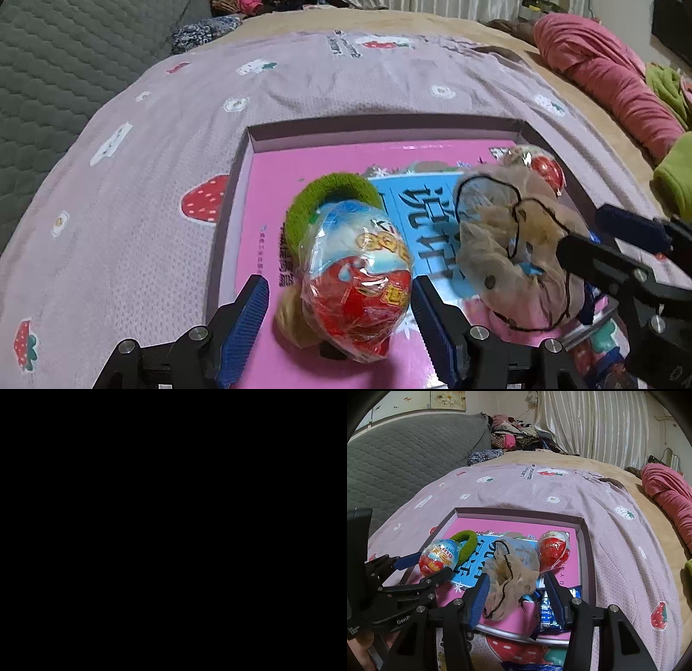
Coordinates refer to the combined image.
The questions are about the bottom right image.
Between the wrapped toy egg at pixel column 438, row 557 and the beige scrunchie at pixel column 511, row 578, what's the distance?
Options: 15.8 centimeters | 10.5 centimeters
10.5 centimeters
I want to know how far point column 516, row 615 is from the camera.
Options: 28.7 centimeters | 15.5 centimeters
15.5 centimeters
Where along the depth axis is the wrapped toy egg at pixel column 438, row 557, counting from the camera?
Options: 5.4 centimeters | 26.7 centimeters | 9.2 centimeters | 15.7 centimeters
15.7 centimeters
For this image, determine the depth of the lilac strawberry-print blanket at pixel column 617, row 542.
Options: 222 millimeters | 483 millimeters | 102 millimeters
222 millimeters
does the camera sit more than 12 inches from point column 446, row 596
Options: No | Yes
No
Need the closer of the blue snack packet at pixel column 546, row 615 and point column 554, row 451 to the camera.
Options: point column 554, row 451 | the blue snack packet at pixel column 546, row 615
the blue snack packet at pixel column 546, row 615
